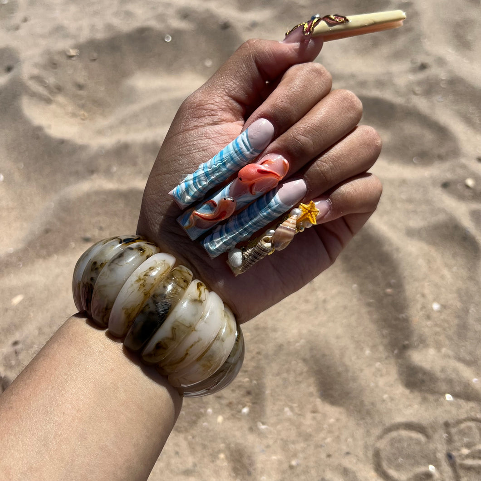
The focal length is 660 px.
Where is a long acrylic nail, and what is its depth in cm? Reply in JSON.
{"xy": [235, 194], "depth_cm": 28.4}
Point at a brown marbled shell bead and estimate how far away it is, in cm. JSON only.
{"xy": [158, 307], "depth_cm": 26.4}
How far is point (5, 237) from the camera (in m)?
0.381
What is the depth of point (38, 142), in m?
0.403
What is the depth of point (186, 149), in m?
0.314
